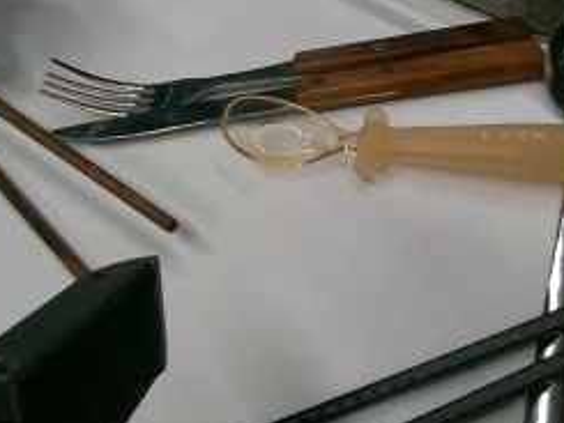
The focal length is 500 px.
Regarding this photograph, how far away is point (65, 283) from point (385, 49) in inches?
5.84

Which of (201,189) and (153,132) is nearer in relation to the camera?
(201,189)

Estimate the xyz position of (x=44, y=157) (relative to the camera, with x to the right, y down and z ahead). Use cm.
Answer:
(-9.8, -2.2, 22.4)

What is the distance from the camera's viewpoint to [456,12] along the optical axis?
0.742 feet

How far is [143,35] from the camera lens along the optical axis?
10.82 inches

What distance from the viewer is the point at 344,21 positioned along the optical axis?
24.2 cm

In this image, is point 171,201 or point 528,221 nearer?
point 528,221

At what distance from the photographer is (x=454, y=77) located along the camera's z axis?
0.619 feet

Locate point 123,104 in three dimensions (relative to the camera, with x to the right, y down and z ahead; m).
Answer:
(-0.068, -0.046, 0.232)

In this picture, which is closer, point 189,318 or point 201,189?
point 189,318

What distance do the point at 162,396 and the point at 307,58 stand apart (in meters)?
0.143

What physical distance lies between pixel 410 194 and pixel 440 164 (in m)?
0.014

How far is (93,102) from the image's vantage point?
0.242 metres

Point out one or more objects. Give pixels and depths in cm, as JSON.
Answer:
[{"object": "wooden-handled fork", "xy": [102, 90], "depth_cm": 24.6}, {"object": "translucent plastic spoon", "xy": [482, 148], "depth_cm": 15.4}]

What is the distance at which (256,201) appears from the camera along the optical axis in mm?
180

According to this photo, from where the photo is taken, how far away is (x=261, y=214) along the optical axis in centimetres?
17.5

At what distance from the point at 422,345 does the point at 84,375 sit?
9.1 centimetres

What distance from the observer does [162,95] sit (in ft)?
0.751
